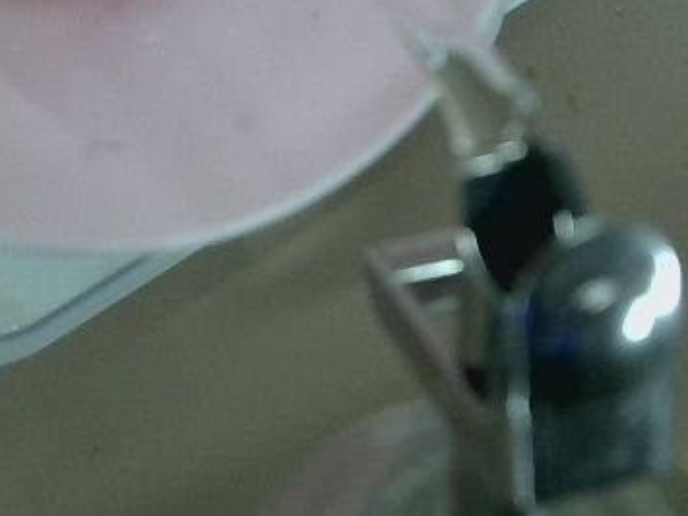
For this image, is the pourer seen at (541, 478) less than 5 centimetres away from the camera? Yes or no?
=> No.
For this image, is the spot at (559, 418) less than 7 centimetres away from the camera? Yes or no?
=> No.
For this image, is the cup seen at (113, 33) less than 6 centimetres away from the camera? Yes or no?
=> No.
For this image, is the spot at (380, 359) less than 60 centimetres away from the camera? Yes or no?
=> Yes.
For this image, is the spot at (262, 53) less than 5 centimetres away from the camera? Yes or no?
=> No.
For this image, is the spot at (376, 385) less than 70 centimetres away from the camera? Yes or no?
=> Yes.
